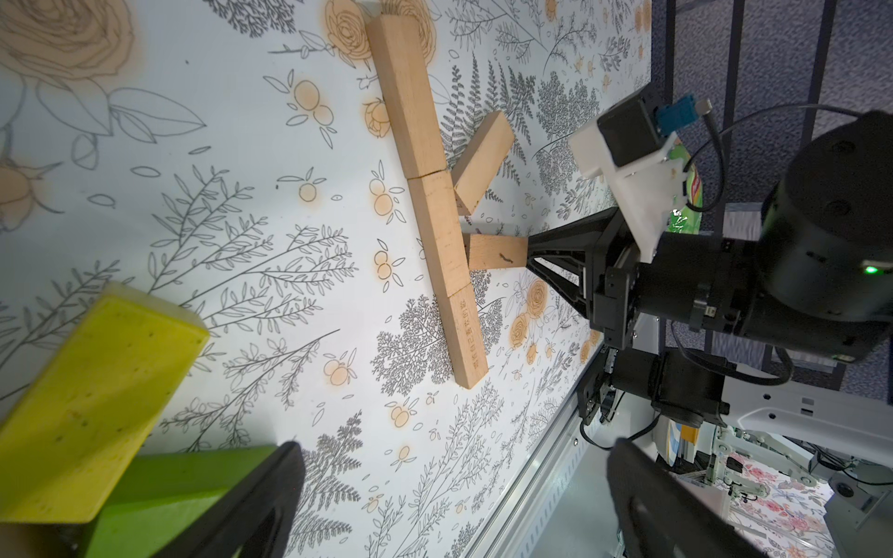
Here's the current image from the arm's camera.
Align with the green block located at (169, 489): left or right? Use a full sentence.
Horizontally, the green block located at (169, 489) is offset from the gripper to the left.
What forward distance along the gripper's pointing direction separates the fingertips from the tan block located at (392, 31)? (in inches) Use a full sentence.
To be level with the tan block located at (392, 31), the gripper must still advance 5.3 in.
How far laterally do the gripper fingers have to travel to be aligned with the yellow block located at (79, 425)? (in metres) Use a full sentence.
The lateral offset of the yellow block located at (79, 425) from the gripper fingertips is 0.106 m left.
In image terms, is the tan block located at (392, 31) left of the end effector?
Yes
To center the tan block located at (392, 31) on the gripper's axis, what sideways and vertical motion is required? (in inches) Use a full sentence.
To line the gripper up with the tan block located at (392, 31) in its own frame, it should move 1.2 in left and 4.7 in up.
